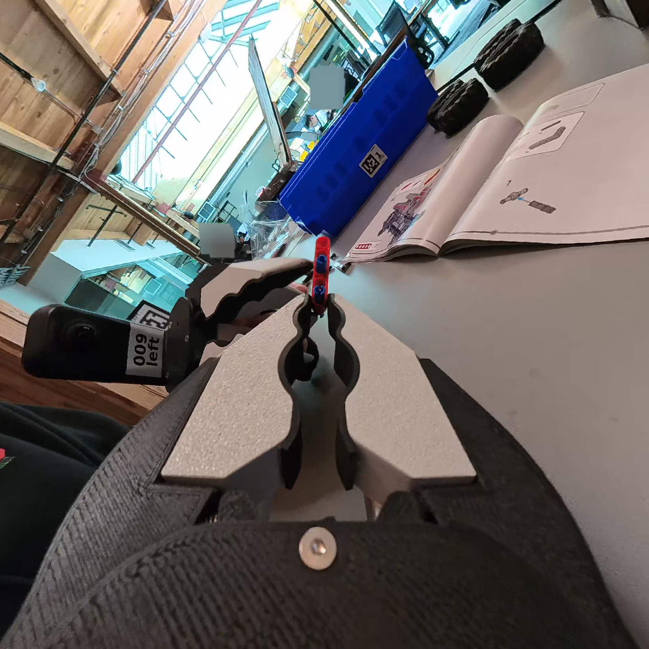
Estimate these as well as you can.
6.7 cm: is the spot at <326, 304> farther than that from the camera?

Yep

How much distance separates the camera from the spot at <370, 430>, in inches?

In camera coordinates, the spot at <370, 430> has a depth of 2.9 in.

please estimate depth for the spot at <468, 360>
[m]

The spot at <468, 360> is at a depth of 0.165 m.

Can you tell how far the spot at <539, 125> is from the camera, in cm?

Measured from the camera, the spot at <539, 125> is 21.8 cm away.

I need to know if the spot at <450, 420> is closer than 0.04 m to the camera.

Nope

